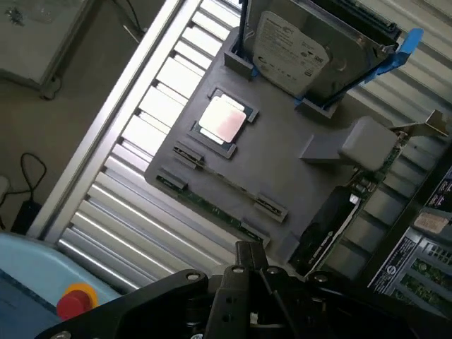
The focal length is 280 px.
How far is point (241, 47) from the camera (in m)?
0.274
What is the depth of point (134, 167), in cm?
33.4
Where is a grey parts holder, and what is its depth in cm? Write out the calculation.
Position in the image: (264, 178)
Edge pixels: (218, 224), (292, 99)
Span in pixels = sqrt((292 - 218)^2 + (224 - 99)^2) = 145 px
True span: about 16.8 cm
Distance = focal length * true span / span in pixels = 280 * 16.8 / 145 = 32.4 cm
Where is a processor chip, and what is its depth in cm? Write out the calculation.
Position in the image: (222, 119)
Edge pixels: (206, 108), (239, 129)
Span in pixels = sqrt((239 - 206)^2 + (129 - 108)^2) = 39 px
True span: about 4.2 cm
Distance = focal length * true span / span in pixels = 280 * 4.2 / 39 = 30.2 cm
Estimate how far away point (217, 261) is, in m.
0.335
